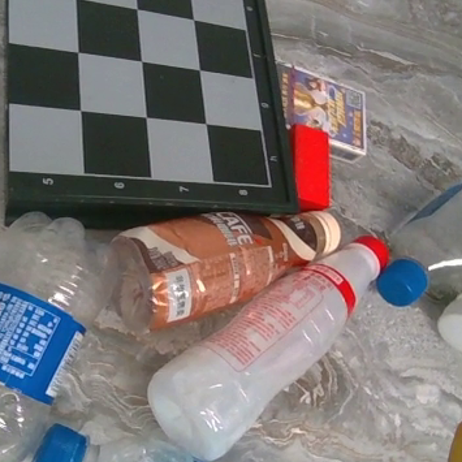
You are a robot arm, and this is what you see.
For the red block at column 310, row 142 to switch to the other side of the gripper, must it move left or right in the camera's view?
left
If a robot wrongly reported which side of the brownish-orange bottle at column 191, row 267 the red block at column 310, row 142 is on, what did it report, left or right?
left
